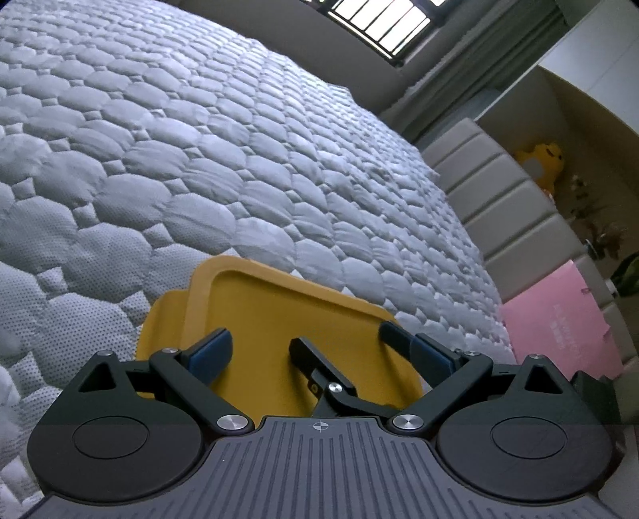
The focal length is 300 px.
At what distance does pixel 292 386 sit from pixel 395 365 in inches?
3.84

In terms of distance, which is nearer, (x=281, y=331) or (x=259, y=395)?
(x=259, y=395)

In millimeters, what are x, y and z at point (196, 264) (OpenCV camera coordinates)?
(-105, 1, 239)

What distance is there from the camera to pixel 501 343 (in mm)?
596

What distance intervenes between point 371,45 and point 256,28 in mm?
764

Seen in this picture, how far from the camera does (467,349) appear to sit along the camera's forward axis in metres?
0.465

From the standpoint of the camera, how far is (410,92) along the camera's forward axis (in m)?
1.708

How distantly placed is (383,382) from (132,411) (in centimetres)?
18.3

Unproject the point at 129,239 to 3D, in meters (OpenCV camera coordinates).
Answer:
(-0.155, -0.019, 0.209)

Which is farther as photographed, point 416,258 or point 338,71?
point 338,71

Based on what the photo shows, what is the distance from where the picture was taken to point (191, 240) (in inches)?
9.80

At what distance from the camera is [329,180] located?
0.497 meters

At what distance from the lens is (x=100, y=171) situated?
21.9cm

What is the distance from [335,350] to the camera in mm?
201

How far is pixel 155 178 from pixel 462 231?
0.929 m

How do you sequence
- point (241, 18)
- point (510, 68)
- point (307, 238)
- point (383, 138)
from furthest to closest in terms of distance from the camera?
point (510, 68), point (241, 18), point (383, 138), point (307, 238)

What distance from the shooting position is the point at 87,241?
181mm

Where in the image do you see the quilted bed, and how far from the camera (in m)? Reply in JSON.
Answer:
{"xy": [200, 140], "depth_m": 0.342}
